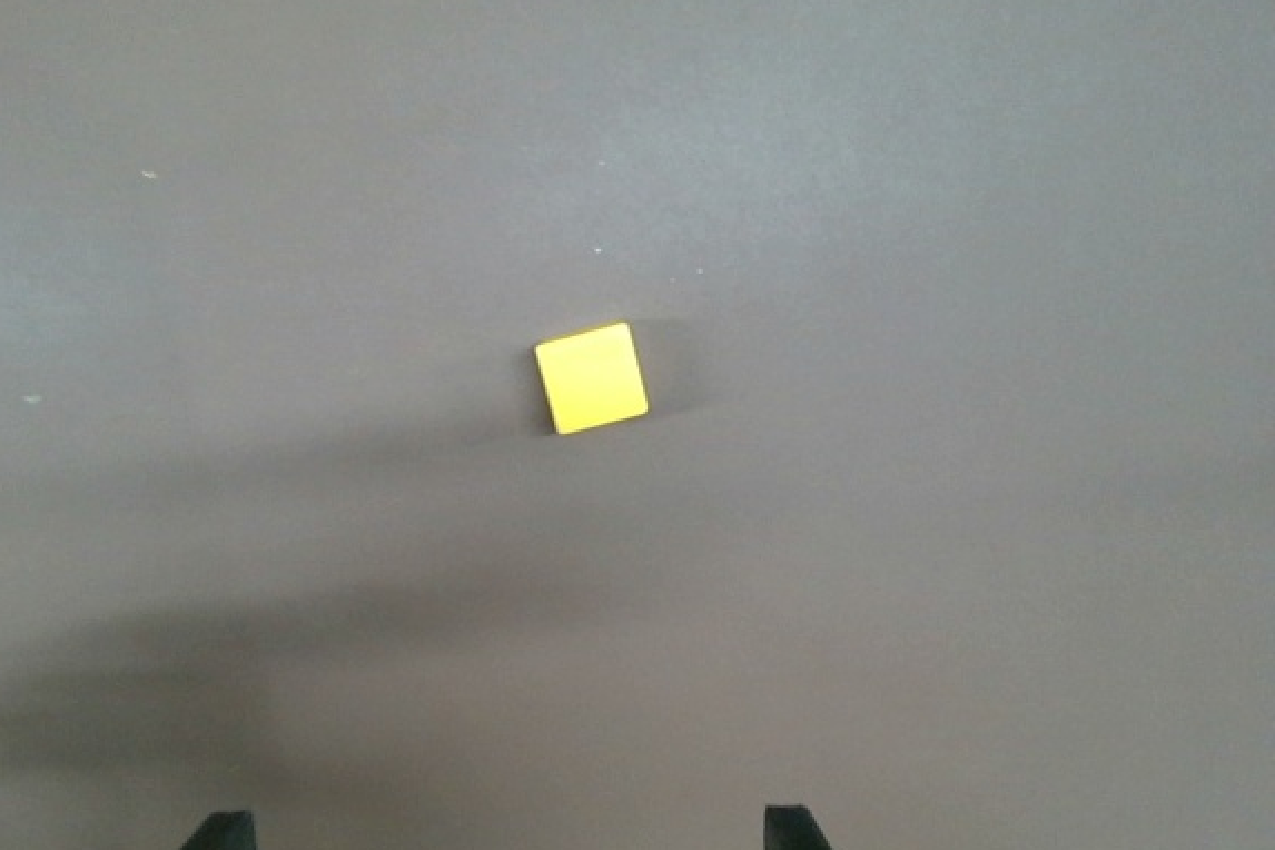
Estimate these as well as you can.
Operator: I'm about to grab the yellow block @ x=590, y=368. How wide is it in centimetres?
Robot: 5.1
